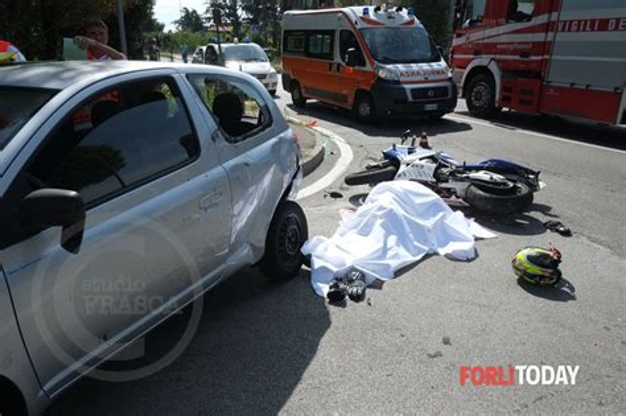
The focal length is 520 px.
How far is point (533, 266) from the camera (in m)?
4.004
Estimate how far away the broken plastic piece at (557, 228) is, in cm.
529.5
